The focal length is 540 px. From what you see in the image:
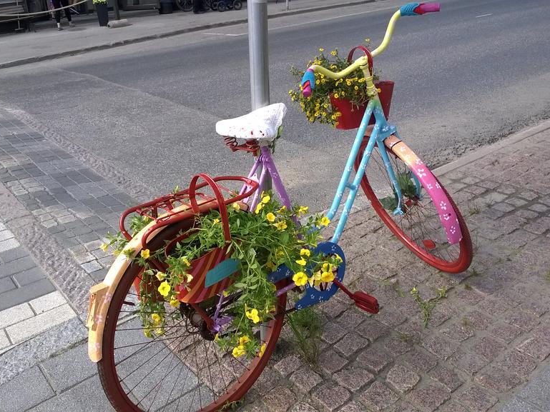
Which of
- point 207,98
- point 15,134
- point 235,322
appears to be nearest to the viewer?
point 235,322

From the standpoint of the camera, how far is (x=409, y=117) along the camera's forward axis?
6909mm

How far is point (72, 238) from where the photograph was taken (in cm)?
407

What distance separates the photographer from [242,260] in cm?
225

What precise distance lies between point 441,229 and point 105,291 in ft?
8.90

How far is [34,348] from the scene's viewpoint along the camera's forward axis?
9.55 ft

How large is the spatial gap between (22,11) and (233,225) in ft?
63.7

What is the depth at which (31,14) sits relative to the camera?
15726 millimetres

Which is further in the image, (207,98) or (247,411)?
(207,98)

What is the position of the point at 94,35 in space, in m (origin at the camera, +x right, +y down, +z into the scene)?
(-5.25, -4.98, 15.53)

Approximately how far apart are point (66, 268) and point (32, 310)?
1.55ft

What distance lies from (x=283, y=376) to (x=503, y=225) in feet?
7.43

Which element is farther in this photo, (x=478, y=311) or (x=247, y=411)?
(x=478, y=311)

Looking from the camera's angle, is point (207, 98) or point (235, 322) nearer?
point (235, 322)

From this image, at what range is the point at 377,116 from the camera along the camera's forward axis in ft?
10.4

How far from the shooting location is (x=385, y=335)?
117 inches

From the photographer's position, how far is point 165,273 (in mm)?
2200

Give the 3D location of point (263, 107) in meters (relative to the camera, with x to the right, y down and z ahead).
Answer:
(-0.06, -0.51, 2.77)

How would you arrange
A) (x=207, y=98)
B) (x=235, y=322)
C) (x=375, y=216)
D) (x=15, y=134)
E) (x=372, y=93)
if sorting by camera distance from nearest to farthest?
(x=235, y=322) < (x=372, y=93) < (x=375, y=216) < (x=15, y=134) < (x=207, y=98)

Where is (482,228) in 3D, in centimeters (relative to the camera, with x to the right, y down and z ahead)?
(153, 17, 405)

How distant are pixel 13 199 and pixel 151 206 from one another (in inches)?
120

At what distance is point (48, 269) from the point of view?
145 inches

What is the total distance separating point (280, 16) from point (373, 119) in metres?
16.0
